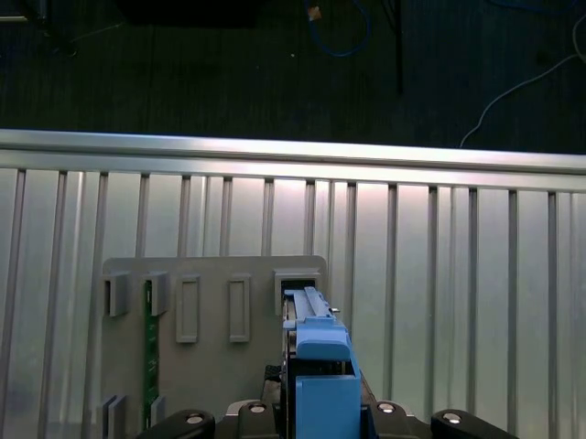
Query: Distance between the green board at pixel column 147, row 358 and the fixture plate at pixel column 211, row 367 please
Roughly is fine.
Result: I get 6 cm.
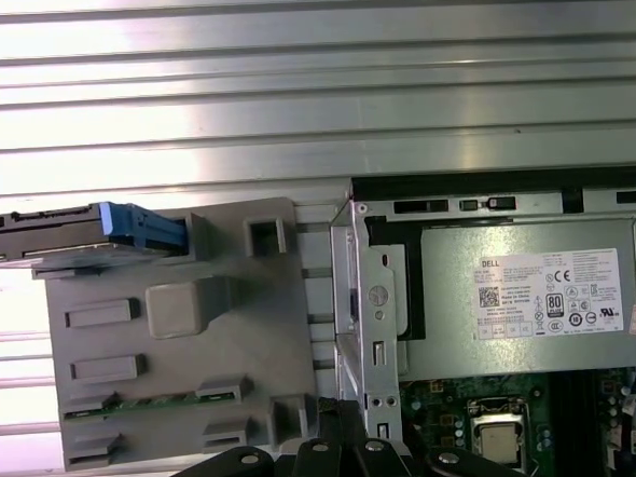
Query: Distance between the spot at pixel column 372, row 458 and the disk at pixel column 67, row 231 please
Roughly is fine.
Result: I get 19 cm.
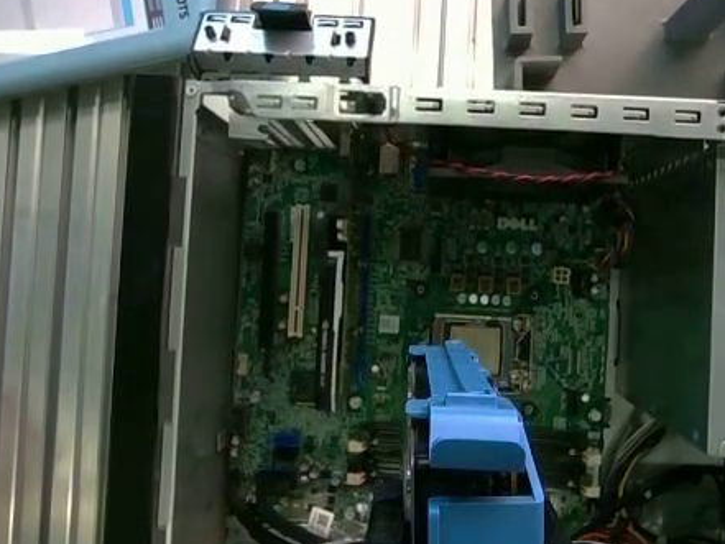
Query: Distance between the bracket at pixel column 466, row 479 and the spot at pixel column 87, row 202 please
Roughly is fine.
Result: I get 42 cm.
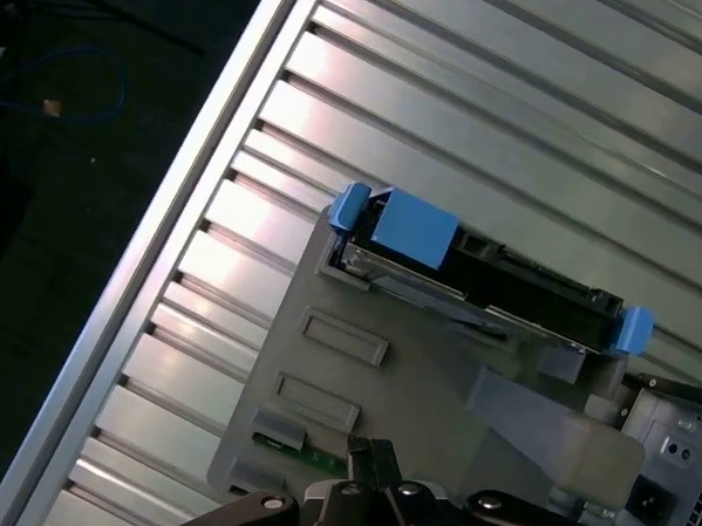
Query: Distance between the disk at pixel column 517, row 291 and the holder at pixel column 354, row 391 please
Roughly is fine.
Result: I get 17 cm.
